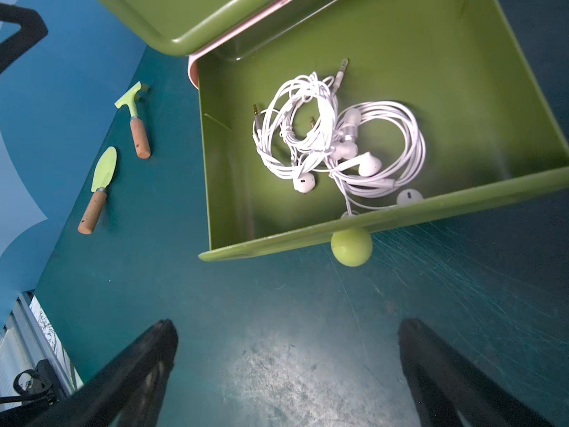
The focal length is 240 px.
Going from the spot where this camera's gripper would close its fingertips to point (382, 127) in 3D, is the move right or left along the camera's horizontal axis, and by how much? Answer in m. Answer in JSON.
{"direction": "right", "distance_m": 0.072}

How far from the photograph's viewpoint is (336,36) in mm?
196

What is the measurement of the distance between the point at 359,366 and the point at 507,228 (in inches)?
6.35

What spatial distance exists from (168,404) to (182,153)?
0.332 metres

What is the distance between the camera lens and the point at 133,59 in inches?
22.56

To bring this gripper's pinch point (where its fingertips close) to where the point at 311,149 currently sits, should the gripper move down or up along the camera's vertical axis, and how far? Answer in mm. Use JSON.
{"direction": "up", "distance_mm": 93}

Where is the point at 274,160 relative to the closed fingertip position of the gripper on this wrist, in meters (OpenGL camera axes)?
(-0.007, 0.089, -0.103)

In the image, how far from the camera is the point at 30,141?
0.482m

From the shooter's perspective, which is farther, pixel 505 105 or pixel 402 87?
pixel 402 87

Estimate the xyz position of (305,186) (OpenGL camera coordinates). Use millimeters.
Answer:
(17, 20, -191)

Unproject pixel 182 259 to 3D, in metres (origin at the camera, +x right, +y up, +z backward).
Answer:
(-0.146, -0.061, -0.343)

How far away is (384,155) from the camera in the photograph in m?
0.171

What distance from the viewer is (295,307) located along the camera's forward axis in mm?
256

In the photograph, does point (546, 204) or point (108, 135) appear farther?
point (108, 135)

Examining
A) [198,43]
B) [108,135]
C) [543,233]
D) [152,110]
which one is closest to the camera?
[198,43]

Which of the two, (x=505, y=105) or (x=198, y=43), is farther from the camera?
(x=198, y=43)

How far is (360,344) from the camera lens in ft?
0.727

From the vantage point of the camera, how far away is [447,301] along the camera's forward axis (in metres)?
0.201

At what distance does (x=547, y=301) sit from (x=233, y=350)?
0.277 m

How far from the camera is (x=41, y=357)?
0.441m

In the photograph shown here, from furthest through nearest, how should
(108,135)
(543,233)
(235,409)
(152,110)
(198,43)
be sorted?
(108,135) > (152,110) > (235,409) > (543,233) > (198,43)

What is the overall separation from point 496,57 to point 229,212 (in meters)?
0.196

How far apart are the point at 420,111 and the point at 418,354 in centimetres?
14.4

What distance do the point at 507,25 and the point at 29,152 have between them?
29.42 inches

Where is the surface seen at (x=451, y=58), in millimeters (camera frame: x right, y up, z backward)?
(113, 98, -160)

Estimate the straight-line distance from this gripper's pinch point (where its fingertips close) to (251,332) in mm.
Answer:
192

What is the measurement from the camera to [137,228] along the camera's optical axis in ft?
1.341
